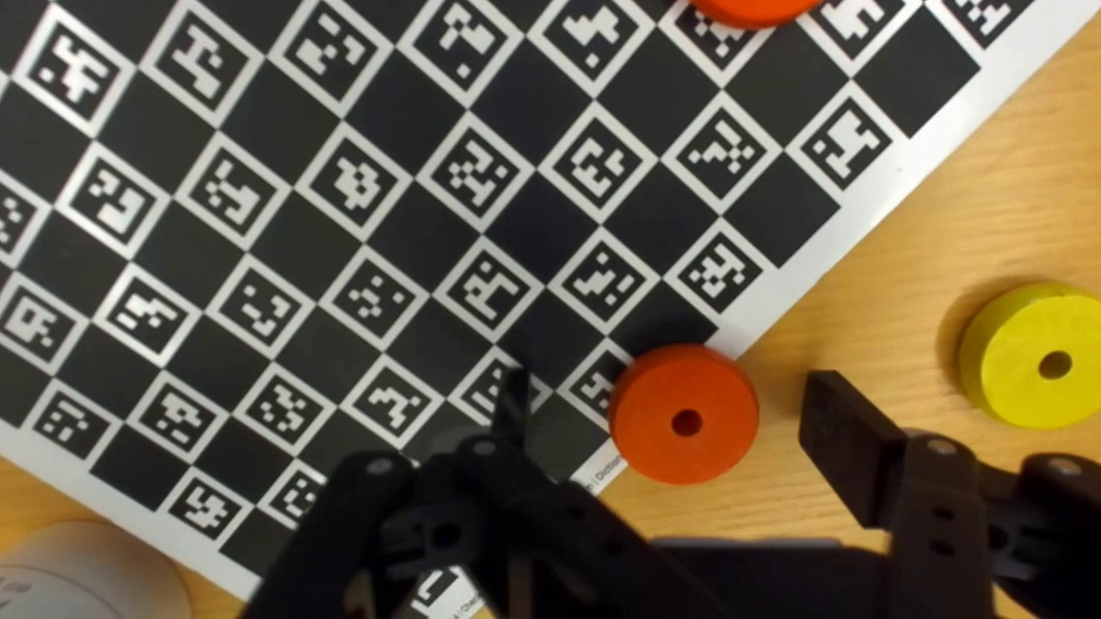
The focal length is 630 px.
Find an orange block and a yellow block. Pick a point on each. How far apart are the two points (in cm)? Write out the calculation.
Orange block: at (654, 443), depth ≈ 15.6 cm
Yellow block: at (1036, 365), depth ≈ 15.4 cm
Offset in the image plane ≈ 9.5 cm
Depth offset = 15.6 - 15.4 = 0.2 cm
Distance = sqrt(offset in the image plane^2 + depth offset^2) = sqrt(9.5^2 + 0.2^2) = 9.5 cm
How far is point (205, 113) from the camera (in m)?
0.14
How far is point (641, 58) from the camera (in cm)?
13.7
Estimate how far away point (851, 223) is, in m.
0.15
